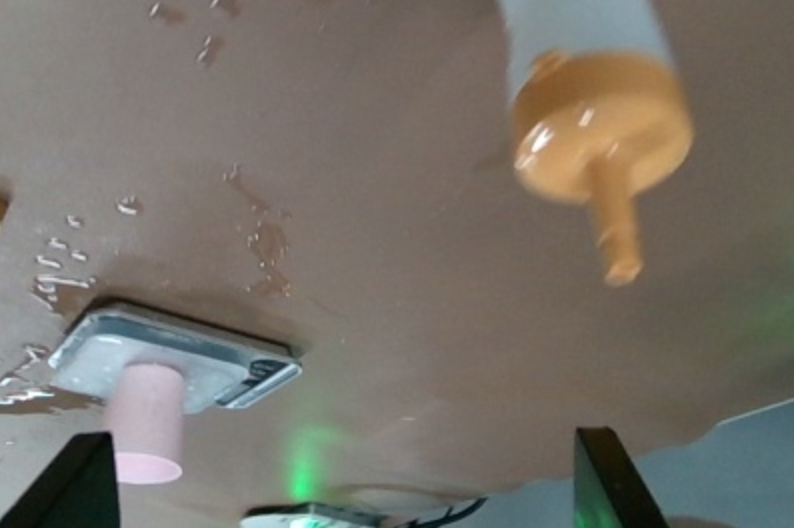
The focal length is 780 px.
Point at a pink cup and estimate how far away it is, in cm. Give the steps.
Position in the image: (147, 405)
Endpoints: (145, 365), (145, 483)
Size in the image = 483 − 365 = 118 px
Actual size ≈ 9.5 cm
Distance from the camera = focal length × actual size / size in the image = 780 × 9.5 / 118 = 62.8 cm
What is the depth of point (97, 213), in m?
0.559
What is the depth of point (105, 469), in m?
0.144
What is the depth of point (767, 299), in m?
0.662
